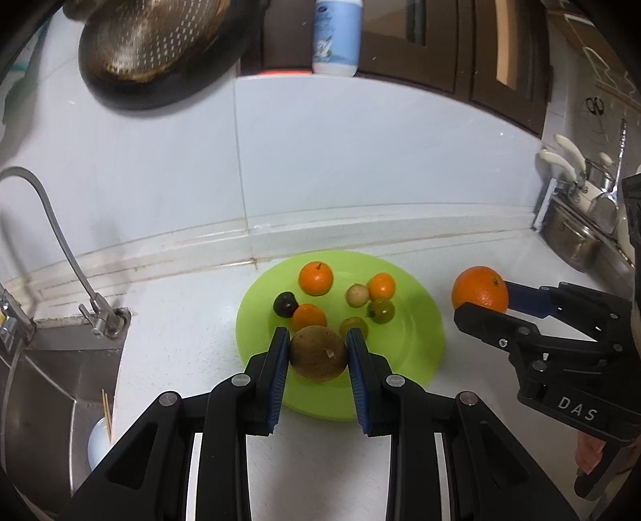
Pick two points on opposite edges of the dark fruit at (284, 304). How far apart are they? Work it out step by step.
Actual span: about 2.8 cm
Edge pixels: (278, 315), (292, 293)
Apparent span = sqrt((292 - 278)^2 + (315 - 293)^2) = 26 px
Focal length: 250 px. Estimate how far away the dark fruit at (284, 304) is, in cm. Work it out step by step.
Depth = focal length * actual span / apparent span = 250 * 2.8 / 26 = 26.9 cm
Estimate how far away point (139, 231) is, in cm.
27.7
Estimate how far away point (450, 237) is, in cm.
41.7
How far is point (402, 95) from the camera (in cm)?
24.9
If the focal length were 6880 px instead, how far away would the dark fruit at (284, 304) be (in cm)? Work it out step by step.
Depth = focal length * actual span / apparent span = 6880 * 2.8 / 26 = 740.9 cm
